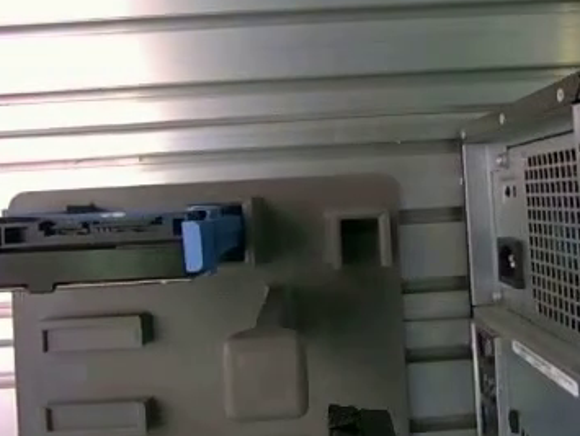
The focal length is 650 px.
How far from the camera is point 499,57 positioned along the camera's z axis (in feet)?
1.203

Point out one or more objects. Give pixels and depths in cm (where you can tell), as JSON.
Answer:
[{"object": "holder", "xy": [291, 320]}, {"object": "disk", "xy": [62, 245], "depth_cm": 21.9}]

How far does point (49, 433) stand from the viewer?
360 millimetres

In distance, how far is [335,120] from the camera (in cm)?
37.0

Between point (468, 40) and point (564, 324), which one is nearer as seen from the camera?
point (564, 324)

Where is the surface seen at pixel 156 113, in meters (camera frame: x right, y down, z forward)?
(-0.077, -0.060, 0.372)

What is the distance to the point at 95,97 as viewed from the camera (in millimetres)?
374

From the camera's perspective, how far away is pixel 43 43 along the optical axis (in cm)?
37.3

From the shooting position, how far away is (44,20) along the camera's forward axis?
0.373 metres

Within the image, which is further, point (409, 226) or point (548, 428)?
point (409, 226)

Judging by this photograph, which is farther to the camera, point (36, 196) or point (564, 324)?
point (36, 196)

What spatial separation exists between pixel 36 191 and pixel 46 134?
0.110 feet

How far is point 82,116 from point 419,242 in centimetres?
20.6

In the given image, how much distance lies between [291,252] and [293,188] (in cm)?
3.6

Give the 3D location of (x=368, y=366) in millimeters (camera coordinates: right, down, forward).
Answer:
(44, 83, 367)

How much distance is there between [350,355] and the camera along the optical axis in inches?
14.45

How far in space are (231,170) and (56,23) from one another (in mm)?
132

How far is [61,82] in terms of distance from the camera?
1.225 ft
